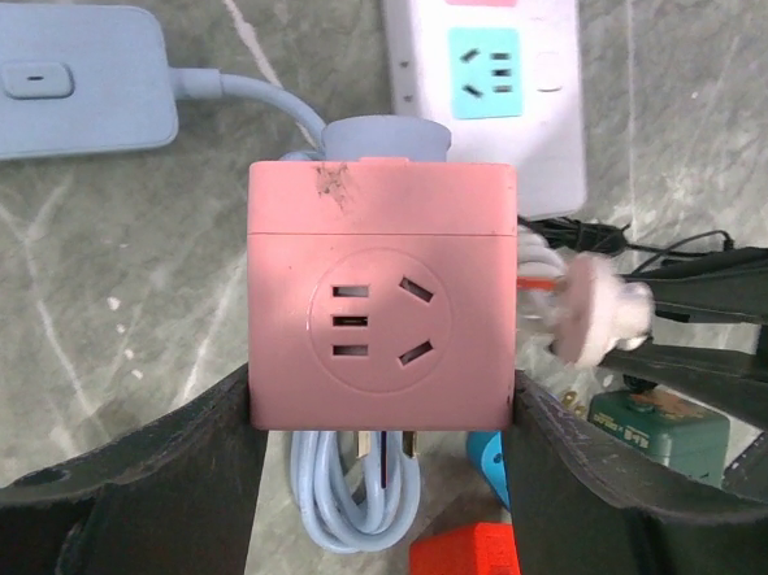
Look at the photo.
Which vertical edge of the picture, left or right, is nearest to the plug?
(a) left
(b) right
(b)
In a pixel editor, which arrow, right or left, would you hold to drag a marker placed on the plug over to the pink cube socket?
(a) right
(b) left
(b)
